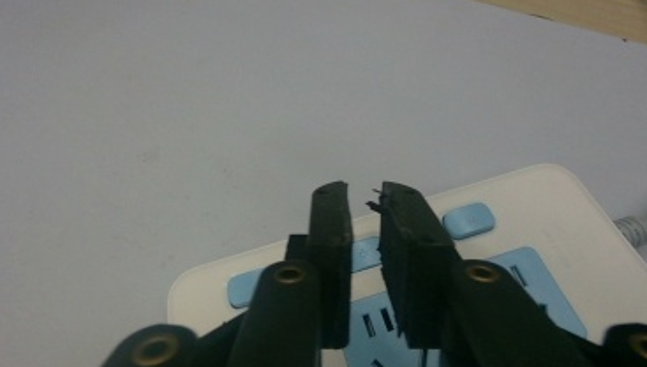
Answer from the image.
In camera coordinates, the power strip at (565, 246) has a depth of 13.5cm.
Of point (29, 57) and point (111, 159), the one with the larger depth is point (29, 57).
In camera coordinates, point (140, 221) has a depth of 19.4cm.
Depth-wise, of point (341, 124) and point (385, 362), the nearer is point (385, 362).
